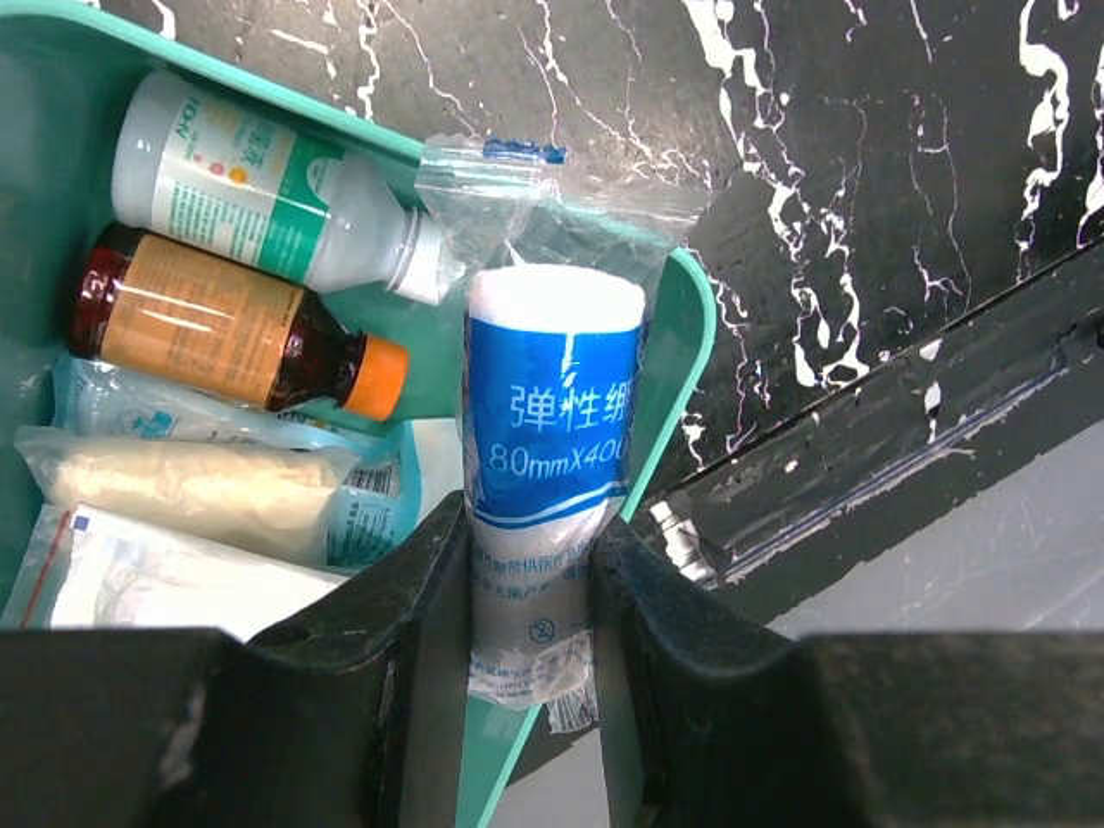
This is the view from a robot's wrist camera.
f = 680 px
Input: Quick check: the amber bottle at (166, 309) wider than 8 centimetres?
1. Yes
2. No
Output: 2.
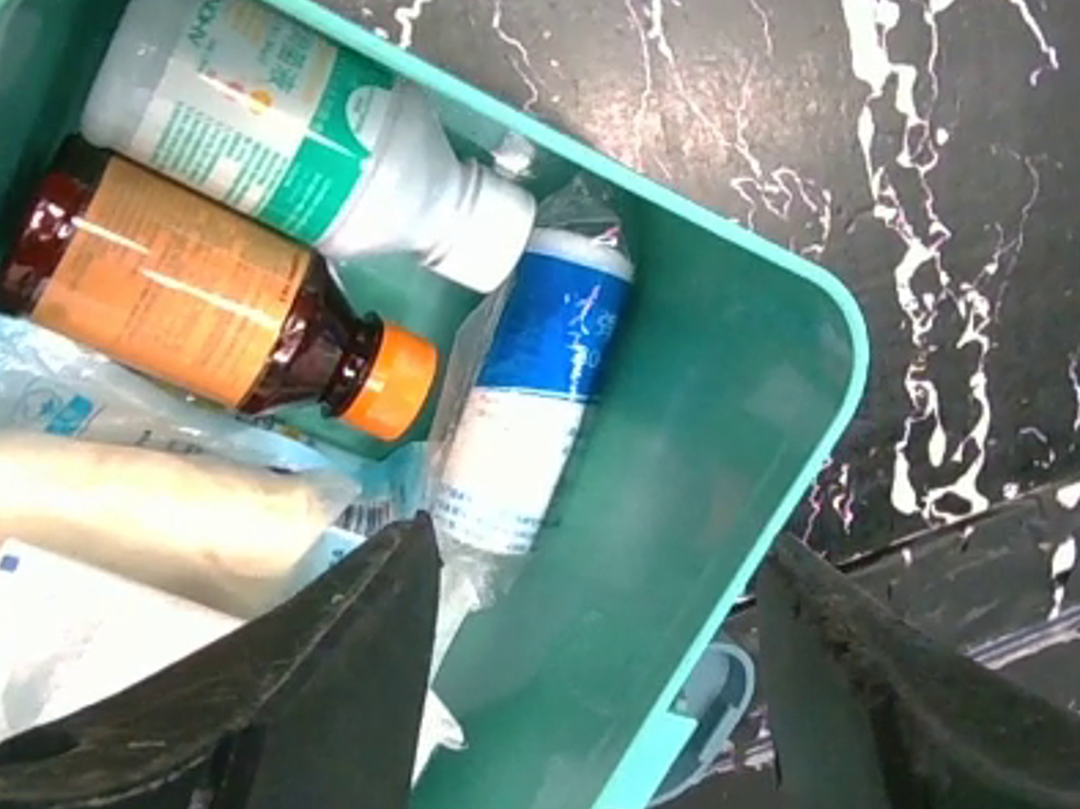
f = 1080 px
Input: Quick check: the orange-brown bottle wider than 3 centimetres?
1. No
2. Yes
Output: 2.
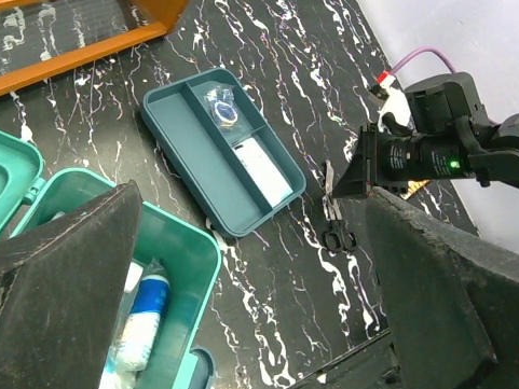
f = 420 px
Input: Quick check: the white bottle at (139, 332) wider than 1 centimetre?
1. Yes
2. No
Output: 1.
